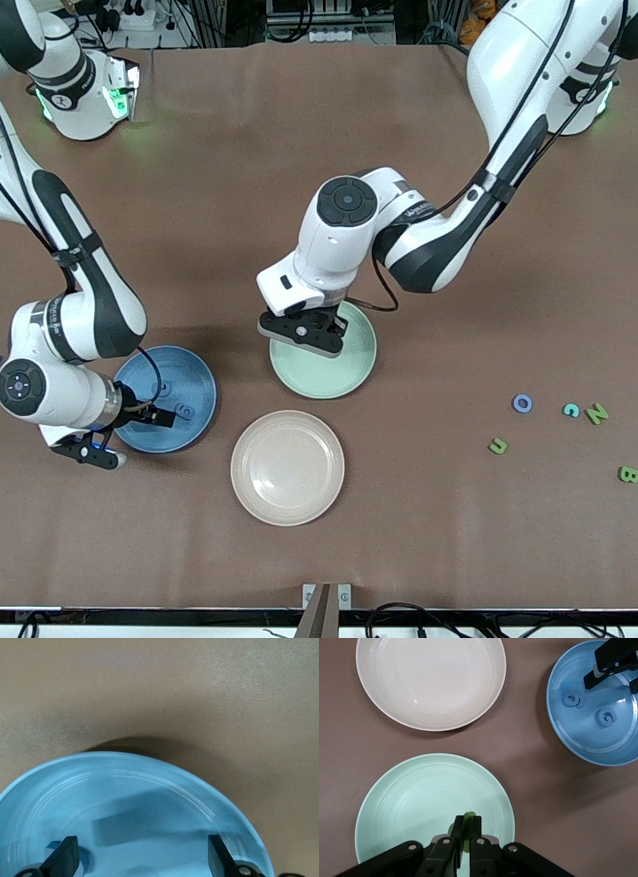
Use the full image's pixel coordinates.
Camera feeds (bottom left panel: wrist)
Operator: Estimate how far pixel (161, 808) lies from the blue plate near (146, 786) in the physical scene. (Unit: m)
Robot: about 0.019 meters
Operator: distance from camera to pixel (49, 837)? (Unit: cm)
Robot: about 16.3 centimeters
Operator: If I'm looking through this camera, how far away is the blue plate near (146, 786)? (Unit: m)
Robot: about 0.145 meters
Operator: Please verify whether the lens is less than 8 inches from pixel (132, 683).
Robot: yes
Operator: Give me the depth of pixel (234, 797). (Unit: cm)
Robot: about 14.7 centimeters
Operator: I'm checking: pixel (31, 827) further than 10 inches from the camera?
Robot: no
